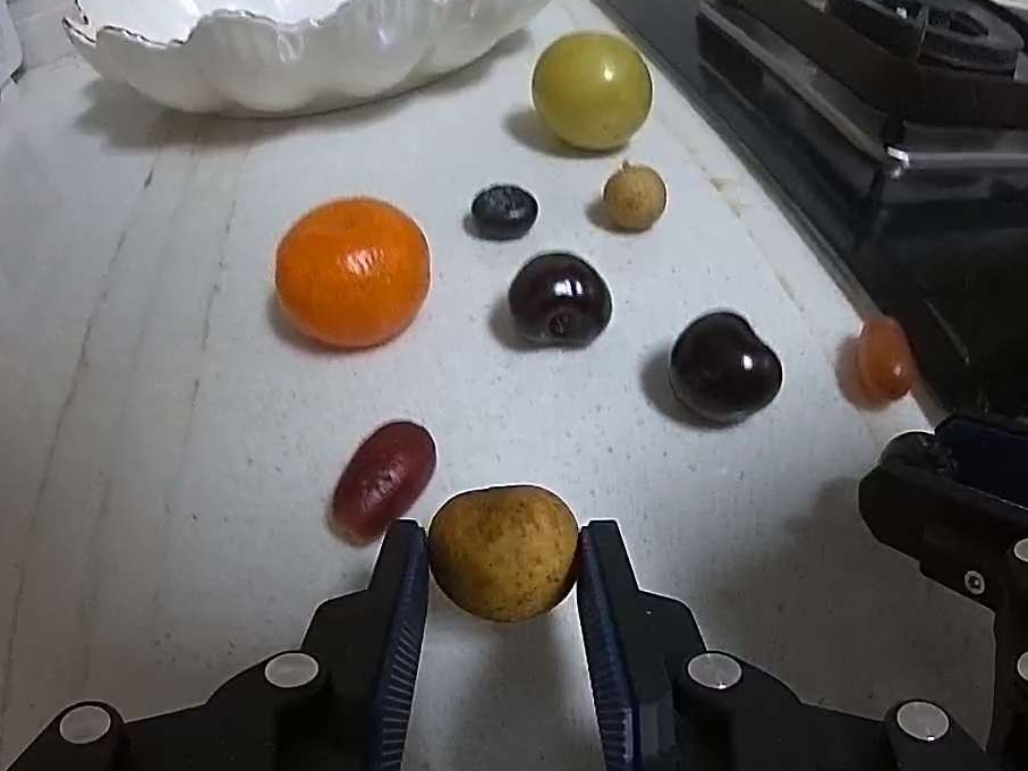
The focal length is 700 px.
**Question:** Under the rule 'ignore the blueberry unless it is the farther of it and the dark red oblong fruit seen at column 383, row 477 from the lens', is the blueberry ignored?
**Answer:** no

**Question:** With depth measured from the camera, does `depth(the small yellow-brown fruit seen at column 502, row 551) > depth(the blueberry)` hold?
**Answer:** no

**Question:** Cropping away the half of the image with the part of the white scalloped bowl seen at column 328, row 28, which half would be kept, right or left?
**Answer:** right

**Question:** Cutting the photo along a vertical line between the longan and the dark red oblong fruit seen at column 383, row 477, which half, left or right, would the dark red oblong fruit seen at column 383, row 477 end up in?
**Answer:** left

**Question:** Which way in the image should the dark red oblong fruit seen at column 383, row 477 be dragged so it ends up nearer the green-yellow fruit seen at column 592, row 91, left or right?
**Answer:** right

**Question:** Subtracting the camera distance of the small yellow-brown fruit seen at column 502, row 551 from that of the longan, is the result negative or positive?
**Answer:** positive

